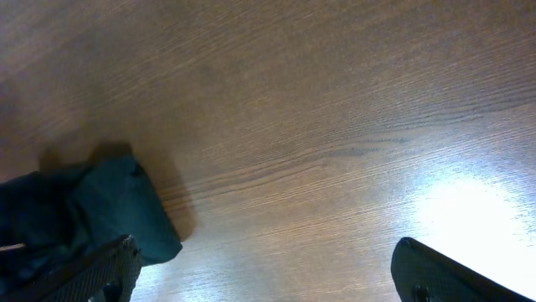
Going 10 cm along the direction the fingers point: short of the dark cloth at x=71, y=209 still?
Yes
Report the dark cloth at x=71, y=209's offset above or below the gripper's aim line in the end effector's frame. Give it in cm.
16.1 down
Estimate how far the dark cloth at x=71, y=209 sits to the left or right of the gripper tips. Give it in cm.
27.4 left
